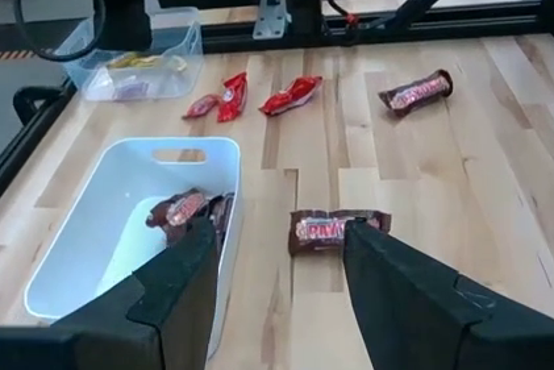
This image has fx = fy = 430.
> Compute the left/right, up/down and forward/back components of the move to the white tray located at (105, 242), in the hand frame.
14.4 cm left, 15.8 cm down, 26.6 cm forward.
